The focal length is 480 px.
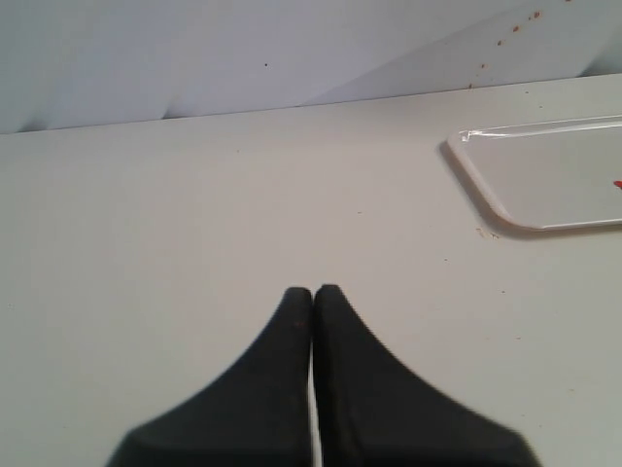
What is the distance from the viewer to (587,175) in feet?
1.545

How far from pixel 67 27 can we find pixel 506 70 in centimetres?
56.6

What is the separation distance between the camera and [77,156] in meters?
0.586

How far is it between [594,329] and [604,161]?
0.778ft

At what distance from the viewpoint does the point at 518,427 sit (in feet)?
0.888

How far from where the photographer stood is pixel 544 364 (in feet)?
0.992

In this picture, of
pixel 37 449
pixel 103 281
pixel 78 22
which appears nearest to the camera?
pixel 37 449

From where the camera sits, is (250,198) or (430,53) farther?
(430,53)

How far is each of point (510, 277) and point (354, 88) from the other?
373 mm

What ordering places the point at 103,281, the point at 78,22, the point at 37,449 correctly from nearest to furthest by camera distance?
the point at 37,449 → the point at 103,281 → the point at 78,22

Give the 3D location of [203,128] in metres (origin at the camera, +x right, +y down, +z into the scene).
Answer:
(-0.137, -0.108, 0.622)

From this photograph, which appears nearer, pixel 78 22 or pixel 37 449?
pixel 37 449

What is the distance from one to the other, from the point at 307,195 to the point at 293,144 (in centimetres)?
11.3

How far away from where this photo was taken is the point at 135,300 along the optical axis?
376mm

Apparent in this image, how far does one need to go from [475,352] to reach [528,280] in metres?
0.084

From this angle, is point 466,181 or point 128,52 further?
point 128,52

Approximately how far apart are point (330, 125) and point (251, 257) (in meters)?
0.258

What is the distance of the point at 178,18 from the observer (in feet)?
1.855

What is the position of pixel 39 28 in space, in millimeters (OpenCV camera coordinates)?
(-310, -210, 555)

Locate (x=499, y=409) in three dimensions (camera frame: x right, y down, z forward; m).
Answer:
(0.110, 0.114, 0.281)

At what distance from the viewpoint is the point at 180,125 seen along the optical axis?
0.635 m

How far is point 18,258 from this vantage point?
16.97 inches

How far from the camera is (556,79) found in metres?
0.684
